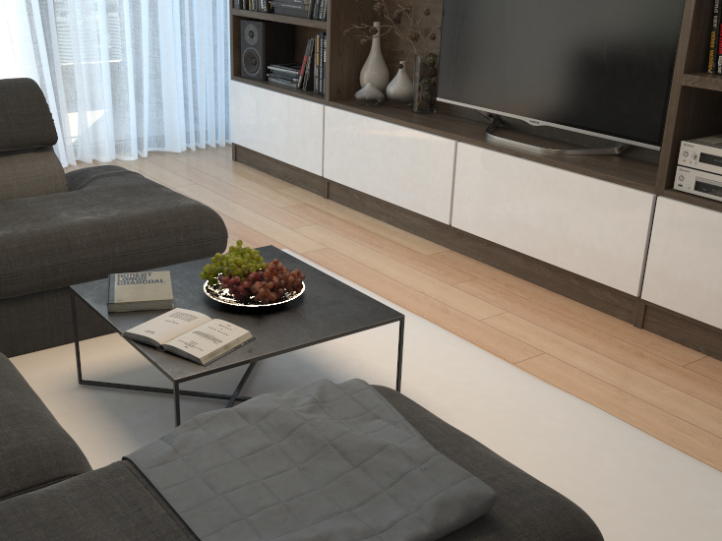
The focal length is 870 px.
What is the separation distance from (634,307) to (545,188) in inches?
22.6

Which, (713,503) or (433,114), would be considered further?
(433,114)

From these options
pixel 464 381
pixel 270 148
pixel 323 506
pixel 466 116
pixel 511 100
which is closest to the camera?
pixel 323 506

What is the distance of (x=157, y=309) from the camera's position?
94.2 inches

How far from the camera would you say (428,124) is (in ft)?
13.2

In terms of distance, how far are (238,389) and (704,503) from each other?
132 cm

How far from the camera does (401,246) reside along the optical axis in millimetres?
4025

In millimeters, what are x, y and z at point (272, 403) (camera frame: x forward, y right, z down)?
(1710, -174, 262)

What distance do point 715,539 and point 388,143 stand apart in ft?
8.32

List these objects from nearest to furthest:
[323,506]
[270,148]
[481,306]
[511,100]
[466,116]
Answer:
[323,506], [481,306], [511,100], [466,116], [270,148]

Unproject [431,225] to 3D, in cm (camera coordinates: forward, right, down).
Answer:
(408, 33, -21)

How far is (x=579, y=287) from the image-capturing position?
3.45 m

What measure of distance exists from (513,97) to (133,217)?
5.68 feet

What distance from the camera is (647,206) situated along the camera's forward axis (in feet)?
10.2

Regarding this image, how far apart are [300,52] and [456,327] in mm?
2604

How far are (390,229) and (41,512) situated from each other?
2969mm

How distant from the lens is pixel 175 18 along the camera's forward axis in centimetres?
531

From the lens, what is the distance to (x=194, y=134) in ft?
18.3

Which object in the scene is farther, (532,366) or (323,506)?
(532,366)

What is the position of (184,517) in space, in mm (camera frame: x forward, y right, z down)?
(1408, -288, 403)

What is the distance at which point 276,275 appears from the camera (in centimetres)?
248

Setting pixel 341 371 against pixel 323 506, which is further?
pixel 341 371

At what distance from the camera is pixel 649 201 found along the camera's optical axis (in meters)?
3.09
